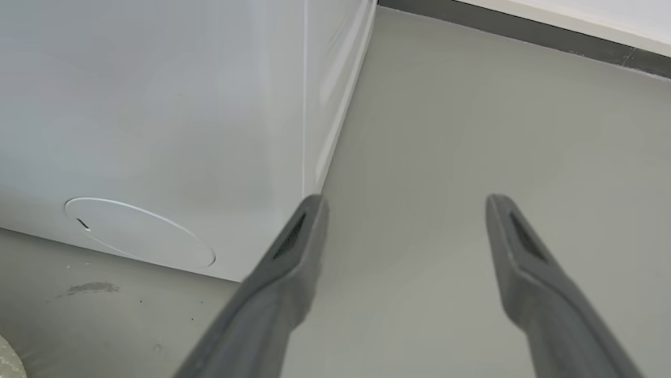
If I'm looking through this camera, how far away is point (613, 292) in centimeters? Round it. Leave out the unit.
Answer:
43
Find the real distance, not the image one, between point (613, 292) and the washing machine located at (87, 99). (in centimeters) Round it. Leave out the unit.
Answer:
52
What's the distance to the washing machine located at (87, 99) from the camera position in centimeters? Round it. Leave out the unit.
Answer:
22
